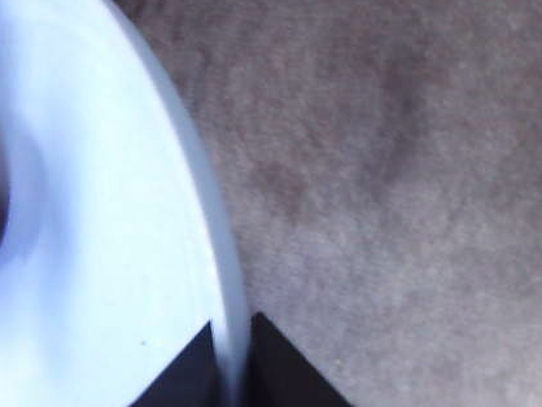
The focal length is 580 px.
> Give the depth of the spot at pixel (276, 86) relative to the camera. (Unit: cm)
23.3
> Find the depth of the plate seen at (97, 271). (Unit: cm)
15.8
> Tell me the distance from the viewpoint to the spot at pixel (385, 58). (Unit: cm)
20.6
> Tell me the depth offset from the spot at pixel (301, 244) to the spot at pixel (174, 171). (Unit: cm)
-13.2
